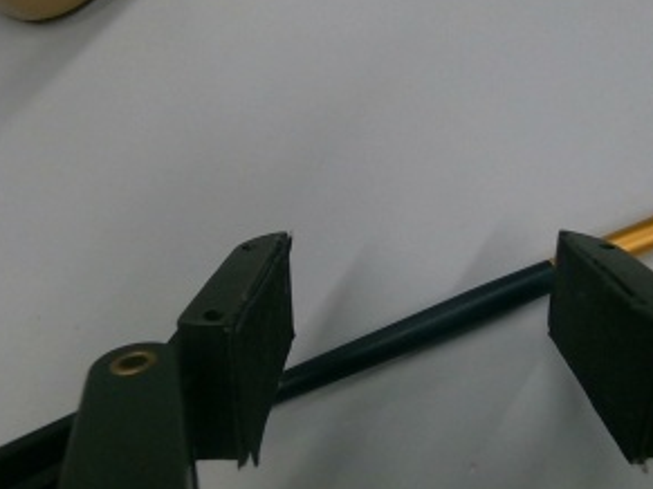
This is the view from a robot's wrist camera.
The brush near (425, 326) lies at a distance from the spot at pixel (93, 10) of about 170 millimeters.
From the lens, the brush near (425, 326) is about 114 millimeters away.
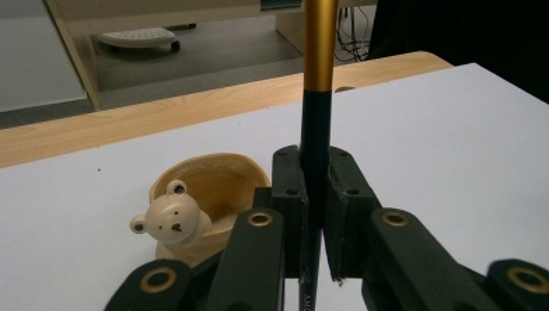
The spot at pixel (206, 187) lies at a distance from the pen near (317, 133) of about 158 millimeters.
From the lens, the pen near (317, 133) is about 89 millimeters away.
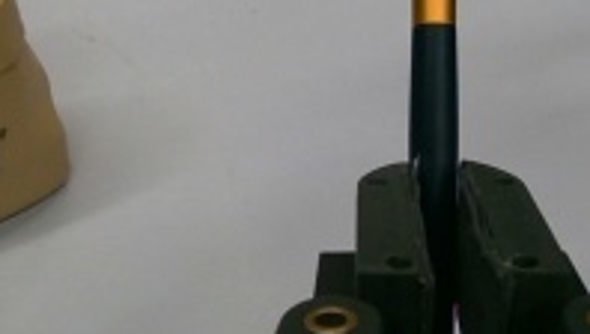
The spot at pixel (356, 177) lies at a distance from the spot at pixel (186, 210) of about 67 millimeters.
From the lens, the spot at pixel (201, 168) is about 268 millimeters away.
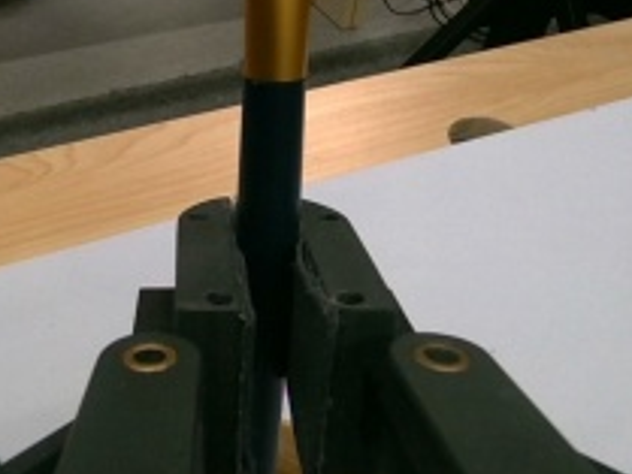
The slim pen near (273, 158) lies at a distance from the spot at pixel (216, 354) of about 28 millimeters.
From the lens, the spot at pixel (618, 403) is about 274 millimeters away.
